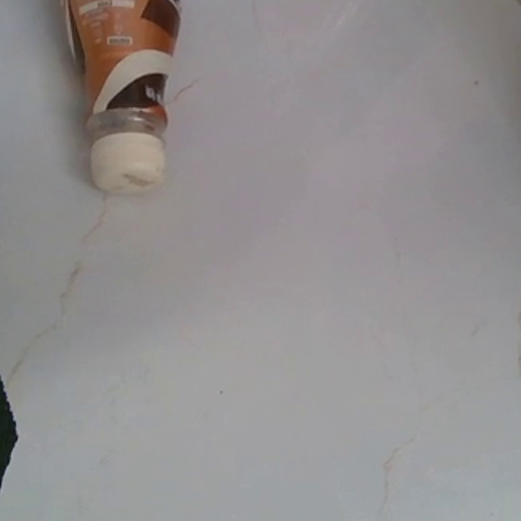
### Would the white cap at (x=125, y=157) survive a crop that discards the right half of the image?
yes

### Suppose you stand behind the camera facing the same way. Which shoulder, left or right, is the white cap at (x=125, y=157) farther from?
right

